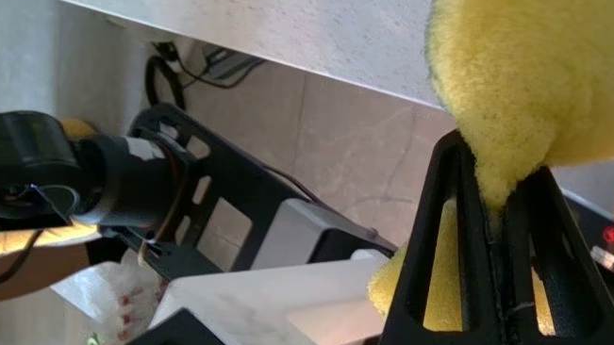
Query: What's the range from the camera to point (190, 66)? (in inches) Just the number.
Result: 78.3
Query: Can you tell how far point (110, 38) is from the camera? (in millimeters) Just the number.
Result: 2258
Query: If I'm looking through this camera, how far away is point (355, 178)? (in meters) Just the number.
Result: 1.613
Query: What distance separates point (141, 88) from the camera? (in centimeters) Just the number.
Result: 217.2
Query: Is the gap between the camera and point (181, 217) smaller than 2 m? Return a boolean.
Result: true
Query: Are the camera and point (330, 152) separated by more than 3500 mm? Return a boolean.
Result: false
